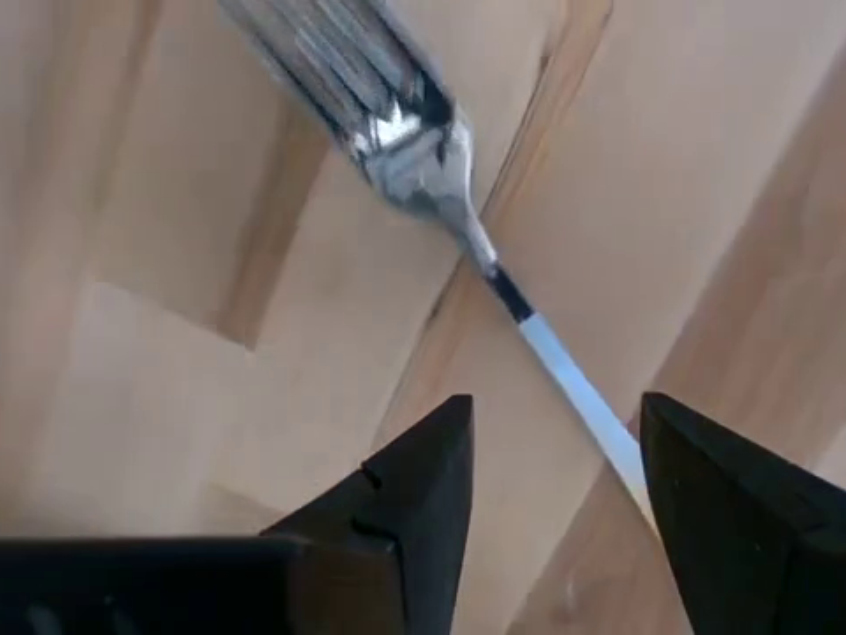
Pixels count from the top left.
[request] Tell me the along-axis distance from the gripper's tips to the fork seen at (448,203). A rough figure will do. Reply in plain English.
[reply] For the fingertips to be even with the fork seen at (448,203), the arm must advance 0.03 m.
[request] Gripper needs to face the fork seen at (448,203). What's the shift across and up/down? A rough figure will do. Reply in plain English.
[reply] To aim the arm at the fork seen at (448,203), jog it 0.02 m left and 0.04 m up.
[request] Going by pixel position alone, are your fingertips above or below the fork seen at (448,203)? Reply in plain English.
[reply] The fingertips appear below the fork seen at (448,203) in the picture.
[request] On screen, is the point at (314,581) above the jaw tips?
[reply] No.
